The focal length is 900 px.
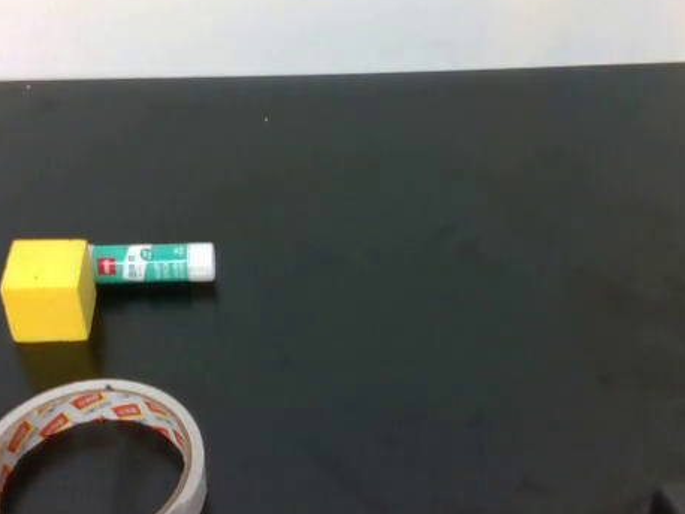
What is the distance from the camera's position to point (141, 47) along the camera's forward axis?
26.30 inches

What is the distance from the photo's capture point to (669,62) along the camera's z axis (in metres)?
0.716

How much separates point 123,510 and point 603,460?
214 millimetres

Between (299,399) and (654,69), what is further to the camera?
(654,69)

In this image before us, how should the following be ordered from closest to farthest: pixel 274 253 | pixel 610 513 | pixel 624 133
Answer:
1. pixel 610 513
2. pixel 274 253
3. pixel 624 133

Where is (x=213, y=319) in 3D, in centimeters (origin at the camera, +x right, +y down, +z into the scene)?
(-6.8, 3.3, 47.4)

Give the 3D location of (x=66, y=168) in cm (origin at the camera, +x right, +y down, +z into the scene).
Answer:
(-17.4, -5.6, 57.4)

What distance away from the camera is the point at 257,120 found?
62.8cm

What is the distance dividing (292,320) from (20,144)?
0.788 feet

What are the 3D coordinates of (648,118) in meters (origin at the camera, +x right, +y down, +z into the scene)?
(0.216, -0.098, 0.647)

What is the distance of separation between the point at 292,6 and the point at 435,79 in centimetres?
11.7

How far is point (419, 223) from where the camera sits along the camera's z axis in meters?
0.544

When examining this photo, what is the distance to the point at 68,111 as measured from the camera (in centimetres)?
62.3

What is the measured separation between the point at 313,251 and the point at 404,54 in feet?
0.788

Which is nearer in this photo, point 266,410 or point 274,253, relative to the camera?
point 266,410

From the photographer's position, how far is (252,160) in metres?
0.589

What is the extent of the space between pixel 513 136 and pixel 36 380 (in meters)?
0.353

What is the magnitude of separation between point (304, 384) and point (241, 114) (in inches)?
10.11

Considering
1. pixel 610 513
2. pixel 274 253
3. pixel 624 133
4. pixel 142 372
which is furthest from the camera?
pixel 624 133

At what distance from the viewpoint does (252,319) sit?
47.5 cm

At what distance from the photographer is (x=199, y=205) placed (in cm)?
55.0

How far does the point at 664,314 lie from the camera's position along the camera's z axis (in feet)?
1.600

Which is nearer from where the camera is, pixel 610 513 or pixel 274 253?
pixel 610 513
